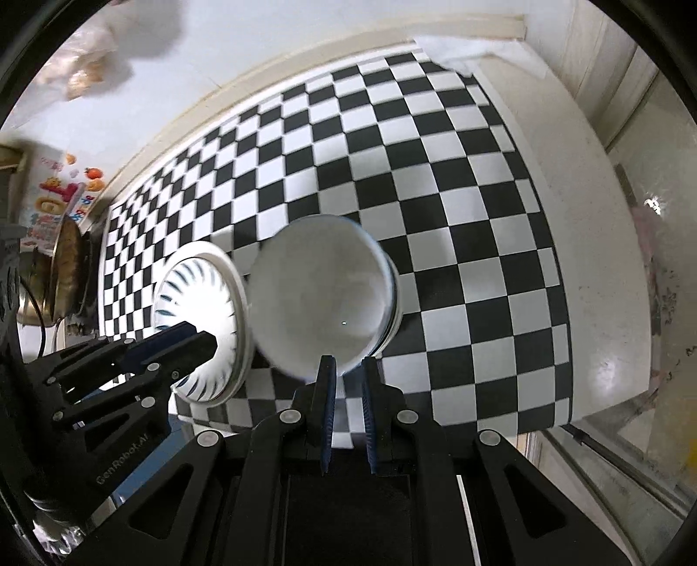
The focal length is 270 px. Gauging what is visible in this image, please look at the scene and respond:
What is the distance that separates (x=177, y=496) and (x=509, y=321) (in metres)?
0.26

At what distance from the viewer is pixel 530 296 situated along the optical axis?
213mm

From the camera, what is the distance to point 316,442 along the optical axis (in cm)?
7.0

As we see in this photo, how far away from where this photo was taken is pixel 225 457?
0.202 ft

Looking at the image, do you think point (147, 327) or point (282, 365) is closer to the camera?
point (282, 365)

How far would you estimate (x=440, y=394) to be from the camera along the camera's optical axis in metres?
0.23

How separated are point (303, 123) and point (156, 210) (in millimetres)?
341

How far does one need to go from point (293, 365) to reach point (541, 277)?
9.32 inches

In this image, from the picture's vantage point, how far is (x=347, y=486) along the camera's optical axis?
0.25m

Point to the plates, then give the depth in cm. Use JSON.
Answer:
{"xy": [196, 283], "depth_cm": 30.7}

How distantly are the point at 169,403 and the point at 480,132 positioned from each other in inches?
23.60

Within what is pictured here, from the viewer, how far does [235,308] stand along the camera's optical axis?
0.26 m

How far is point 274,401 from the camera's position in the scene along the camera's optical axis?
11.37 inches

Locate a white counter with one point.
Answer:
(580, 244)

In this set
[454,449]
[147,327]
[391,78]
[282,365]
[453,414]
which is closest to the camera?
[454,449]

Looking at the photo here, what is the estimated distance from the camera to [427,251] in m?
0.25

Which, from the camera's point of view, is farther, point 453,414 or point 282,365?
point 453,414

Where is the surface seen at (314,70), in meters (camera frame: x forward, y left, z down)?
(0.324, 0.055, -0.373)

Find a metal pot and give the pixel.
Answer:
(65, 270)

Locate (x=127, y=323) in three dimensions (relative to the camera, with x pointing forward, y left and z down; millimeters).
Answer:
(421, 462, 58)
